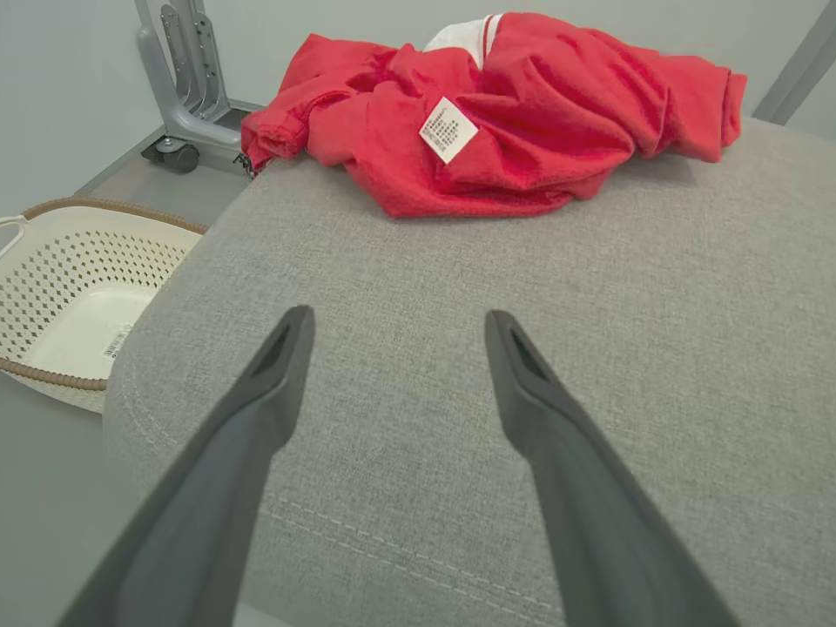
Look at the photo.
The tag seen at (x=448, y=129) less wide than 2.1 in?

yep

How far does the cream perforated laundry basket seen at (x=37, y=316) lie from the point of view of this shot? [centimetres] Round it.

55

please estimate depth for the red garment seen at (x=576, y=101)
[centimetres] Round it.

23

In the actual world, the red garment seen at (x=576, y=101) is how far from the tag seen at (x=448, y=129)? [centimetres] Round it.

7

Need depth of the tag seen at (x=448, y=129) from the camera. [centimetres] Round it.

24

